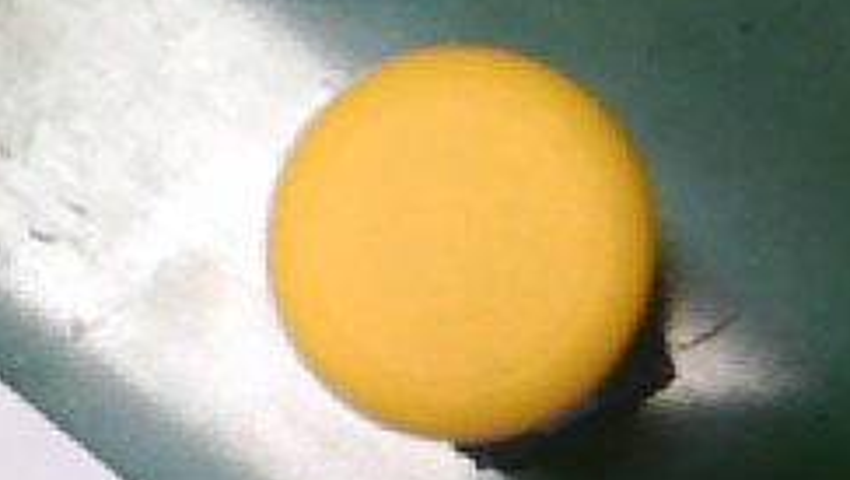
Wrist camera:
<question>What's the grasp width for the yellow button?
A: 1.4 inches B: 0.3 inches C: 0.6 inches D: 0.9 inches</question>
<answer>A</answer>
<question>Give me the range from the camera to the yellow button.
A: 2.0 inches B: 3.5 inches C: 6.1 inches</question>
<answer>C</answer>
